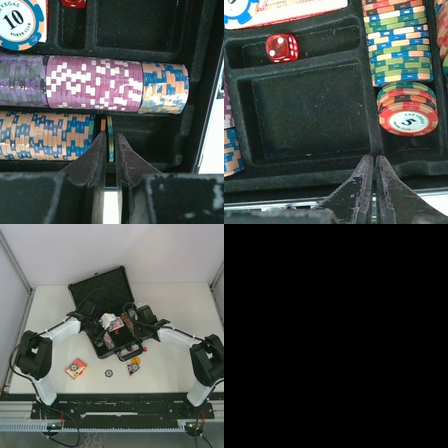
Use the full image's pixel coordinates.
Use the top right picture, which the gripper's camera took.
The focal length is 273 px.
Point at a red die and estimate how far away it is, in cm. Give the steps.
Position in the image: (281, 47)
Endpoints: (266, 49), (298, 46)
Size in the image = √((298 - 266)² + (49 - 46)²) = 32 px
Actual size ≈ 2.2 cm
Distance = focal length × actual size / size in the image = 273 × 2.2 / 32 = 18.8 cm
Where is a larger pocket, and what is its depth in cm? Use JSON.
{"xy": [310, 111], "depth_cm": 21.0}
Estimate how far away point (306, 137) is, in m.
0.214
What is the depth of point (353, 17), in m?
0.179
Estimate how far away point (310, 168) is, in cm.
19.2
